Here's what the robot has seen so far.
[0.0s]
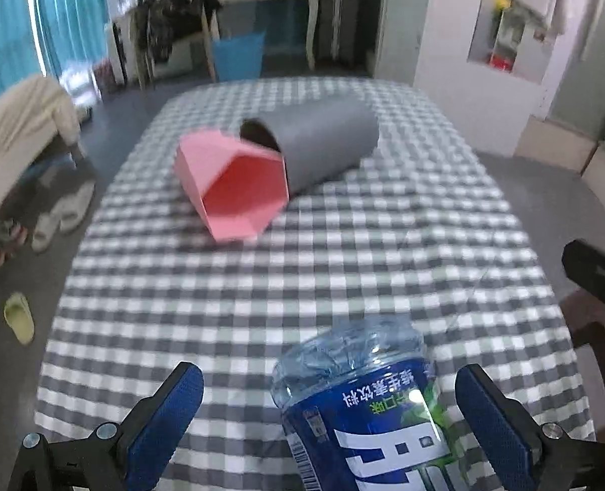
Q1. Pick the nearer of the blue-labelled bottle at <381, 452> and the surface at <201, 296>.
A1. the blue-labelled bottle at <381, 452>

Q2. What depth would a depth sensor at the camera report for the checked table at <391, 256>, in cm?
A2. 20.7 centimetres

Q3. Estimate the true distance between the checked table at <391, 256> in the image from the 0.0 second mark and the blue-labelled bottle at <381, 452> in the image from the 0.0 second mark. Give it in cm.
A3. 14.6 centimetres

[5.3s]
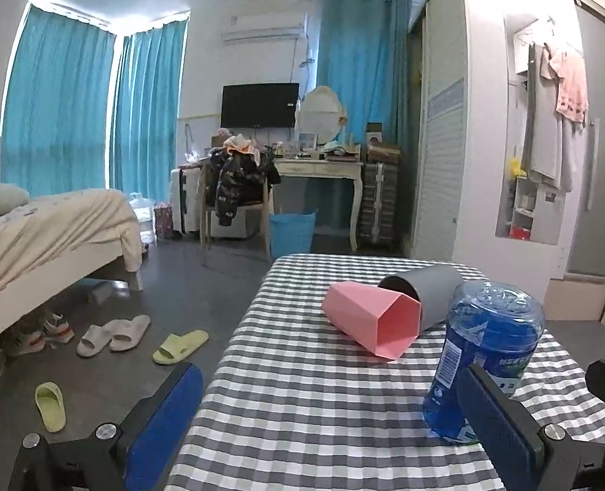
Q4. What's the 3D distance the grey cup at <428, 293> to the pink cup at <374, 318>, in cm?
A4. 7.8 centimetres

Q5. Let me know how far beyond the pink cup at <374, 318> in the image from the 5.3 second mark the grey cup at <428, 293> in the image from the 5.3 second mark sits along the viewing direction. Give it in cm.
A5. 3.9 centimetres

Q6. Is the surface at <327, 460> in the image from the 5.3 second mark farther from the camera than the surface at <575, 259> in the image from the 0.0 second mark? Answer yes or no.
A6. yes

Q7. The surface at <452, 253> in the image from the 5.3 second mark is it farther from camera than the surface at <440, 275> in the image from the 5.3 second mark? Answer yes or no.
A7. yes

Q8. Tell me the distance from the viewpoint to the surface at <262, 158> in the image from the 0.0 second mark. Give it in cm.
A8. 19.1 centimetres

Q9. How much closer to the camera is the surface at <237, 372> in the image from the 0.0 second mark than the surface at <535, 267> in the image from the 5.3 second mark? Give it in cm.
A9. 103.2 centimetres

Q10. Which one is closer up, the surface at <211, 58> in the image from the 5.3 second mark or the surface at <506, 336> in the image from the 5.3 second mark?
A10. the surface at <506, 336> in the image from the 5.3 second mark

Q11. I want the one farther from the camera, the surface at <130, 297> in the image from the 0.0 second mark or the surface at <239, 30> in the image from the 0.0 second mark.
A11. the surface at <239, 30> in the image from the 0.0 second mark

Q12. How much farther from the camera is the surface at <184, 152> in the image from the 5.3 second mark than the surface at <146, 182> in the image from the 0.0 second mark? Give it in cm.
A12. 262.3 centimetres

